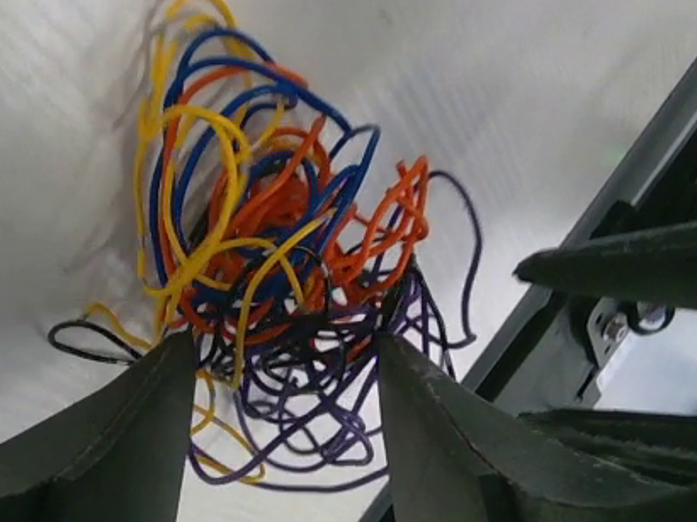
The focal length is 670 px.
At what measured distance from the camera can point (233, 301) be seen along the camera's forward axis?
14.9 centimetres

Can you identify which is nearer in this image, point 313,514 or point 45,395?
point 45,395

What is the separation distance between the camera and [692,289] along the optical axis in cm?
17.4

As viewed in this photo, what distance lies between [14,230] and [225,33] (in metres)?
0.060

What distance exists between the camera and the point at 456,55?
0.666 feet

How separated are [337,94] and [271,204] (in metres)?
0.040

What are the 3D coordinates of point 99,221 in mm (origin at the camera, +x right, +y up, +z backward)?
(-54, 8, -139)

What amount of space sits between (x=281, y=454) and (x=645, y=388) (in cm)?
38.3

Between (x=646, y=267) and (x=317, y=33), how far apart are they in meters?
0.097

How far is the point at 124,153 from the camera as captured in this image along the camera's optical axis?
137 mm

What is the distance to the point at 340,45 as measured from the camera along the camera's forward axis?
0.169 m

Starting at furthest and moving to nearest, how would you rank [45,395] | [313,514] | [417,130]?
[313,514] > [417,130] > [45,395]

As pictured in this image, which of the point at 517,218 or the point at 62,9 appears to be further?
the point at 517,218

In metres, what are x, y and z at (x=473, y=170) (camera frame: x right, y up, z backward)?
(0.043, 0.031, -0.236)

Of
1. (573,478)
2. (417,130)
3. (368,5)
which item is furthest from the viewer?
(417,130)

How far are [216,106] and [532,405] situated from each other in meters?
0.274

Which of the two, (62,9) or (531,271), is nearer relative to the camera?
(62,9)

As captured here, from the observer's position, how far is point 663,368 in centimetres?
53.0

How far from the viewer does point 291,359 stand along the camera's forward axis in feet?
0.531

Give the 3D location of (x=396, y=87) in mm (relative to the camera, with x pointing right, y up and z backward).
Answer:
(13, 49, -190)

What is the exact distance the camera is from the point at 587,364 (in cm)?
39.6

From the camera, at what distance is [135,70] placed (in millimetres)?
132
